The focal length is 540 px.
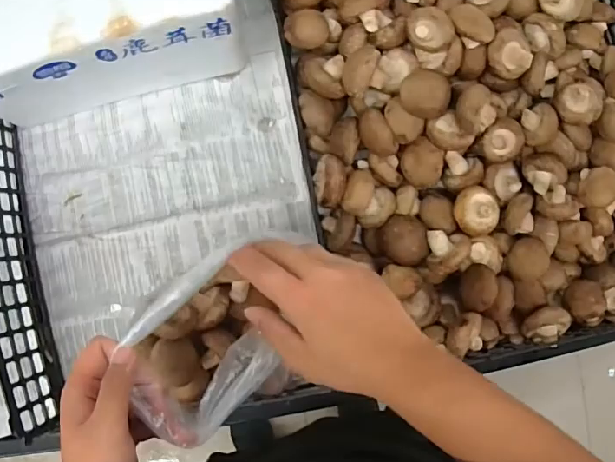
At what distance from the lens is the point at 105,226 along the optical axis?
1.832ft

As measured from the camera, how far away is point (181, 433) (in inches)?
13.33

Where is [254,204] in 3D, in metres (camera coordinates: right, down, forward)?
(-0.056, -0.028, 0.564)

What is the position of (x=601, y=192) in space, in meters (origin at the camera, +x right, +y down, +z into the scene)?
(0.293, -0.048, 0.479)

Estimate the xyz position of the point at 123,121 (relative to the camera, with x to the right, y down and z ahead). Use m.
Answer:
(-0.203, -0.127, 0.566)

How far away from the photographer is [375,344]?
33.5 cm

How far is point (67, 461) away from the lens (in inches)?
11.71

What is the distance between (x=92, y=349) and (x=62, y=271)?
25.3cm

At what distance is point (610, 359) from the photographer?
1.439 meters

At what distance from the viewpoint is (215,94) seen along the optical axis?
1.866 ft

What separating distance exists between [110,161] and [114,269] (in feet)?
0.394

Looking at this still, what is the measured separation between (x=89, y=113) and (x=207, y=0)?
0.791 feet

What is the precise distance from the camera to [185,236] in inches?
21.93

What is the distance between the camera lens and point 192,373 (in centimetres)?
47.6

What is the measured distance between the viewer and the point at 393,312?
346 mm

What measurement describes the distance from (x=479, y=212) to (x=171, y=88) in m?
0.350
